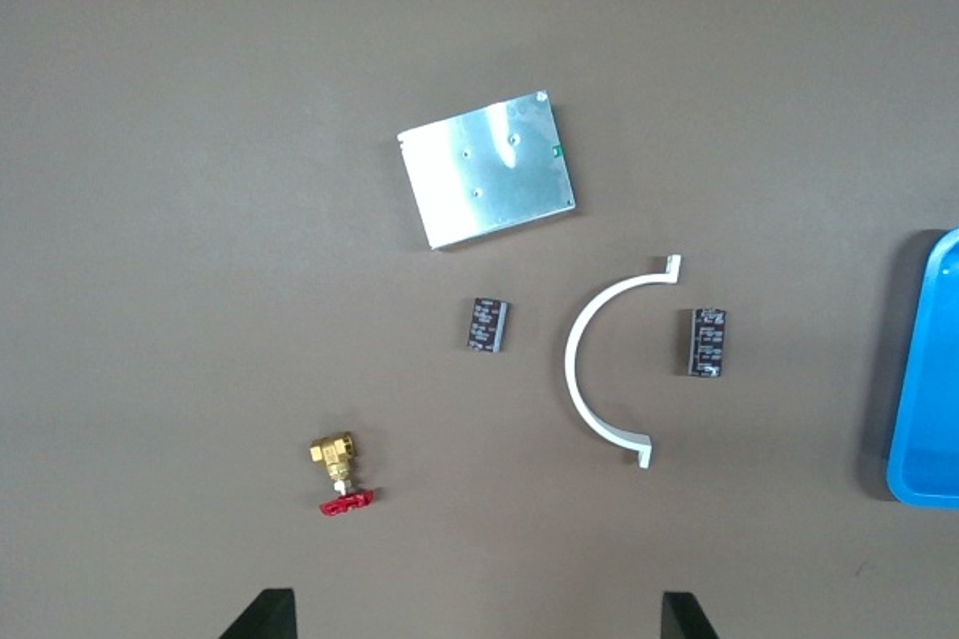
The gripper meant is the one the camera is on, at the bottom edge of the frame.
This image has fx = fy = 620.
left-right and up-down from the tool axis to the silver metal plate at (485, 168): left by 17mm, up by 218mm
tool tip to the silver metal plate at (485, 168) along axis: 382mm
